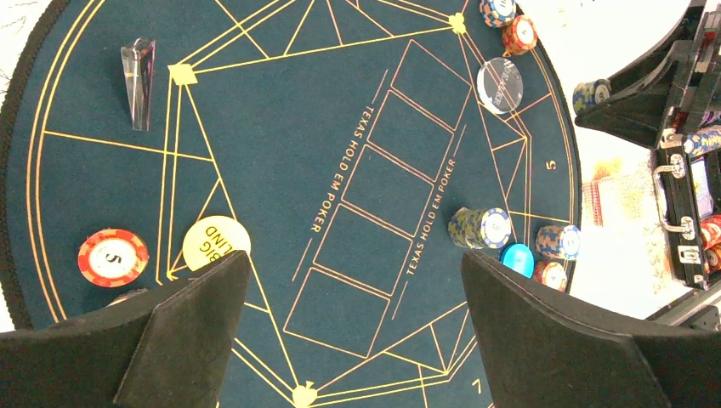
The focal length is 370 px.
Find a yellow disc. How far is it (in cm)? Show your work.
Pixel: (216, 235)
Endpoints: (182, 249), (246, 229)
Size in the image = √((246 - 182)² + (249 - 229)²) = 67 px
Actual size ≈ 4.9 cm
Depth = focal length × actual size / size in the image = 370 × 4.9 / 67 = 27.1 cm
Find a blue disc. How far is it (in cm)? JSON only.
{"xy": [517, 258], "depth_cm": 42.4}
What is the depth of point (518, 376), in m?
0.097
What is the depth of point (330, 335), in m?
0.331
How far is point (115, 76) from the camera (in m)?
0.265
